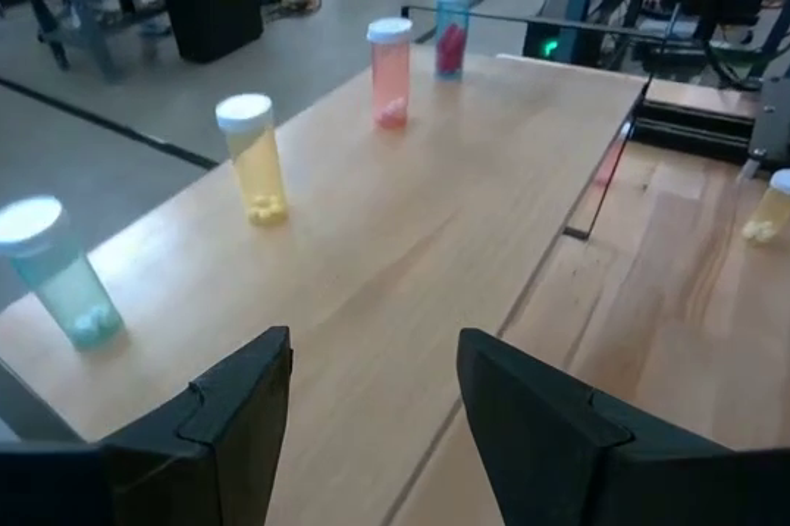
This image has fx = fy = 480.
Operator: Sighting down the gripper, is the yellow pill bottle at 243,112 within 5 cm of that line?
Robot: No
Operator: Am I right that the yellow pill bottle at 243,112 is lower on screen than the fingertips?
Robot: No.
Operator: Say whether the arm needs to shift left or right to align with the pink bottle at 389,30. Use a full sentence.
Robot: The lateral correction needed for the pink bottle at 389,30 is to the right.
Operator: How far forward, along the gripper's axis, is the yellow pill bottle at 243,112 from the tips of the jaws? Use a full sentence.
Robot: Counting only the direction the gripper points, the yellow pill bottle at 243,112 is ahead of the jaw tips by 0.130 m.
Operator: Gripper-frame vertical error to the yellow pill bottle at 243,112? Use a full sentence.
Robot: In gripper coordinates, the vertical correction needed to align with the yellow pill bottle at 243,112 is 0.048 m up.
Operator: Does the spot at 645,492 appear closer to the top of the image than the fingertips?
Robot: No.
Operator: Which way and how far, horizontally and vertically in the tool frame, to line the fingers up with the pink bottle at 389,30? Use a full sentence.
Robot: The alignment correction needed for the pink bottle at 389,30 in gripper coordinates is 0.020 m right and 0.093 m up.
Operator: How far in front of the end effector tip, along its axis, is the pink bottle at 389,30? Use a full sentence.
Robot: The along-axis distance from the fingertips to the pink bottle at 389,30 works out to 0.225 m.
